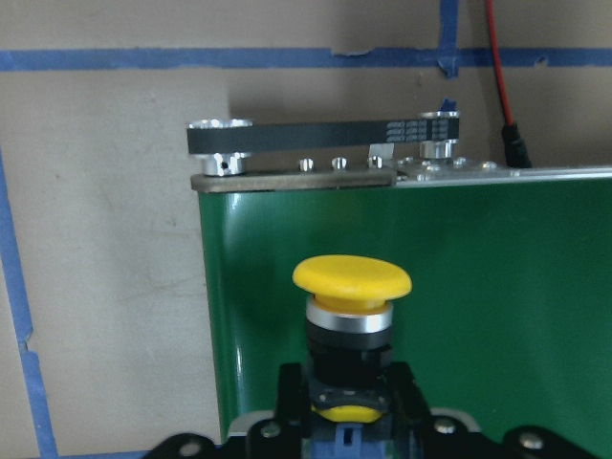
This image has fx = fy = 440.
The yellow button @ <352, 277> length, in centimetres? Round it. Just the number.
4
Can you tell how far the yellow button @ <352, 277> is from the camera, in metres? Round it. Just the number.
0.14
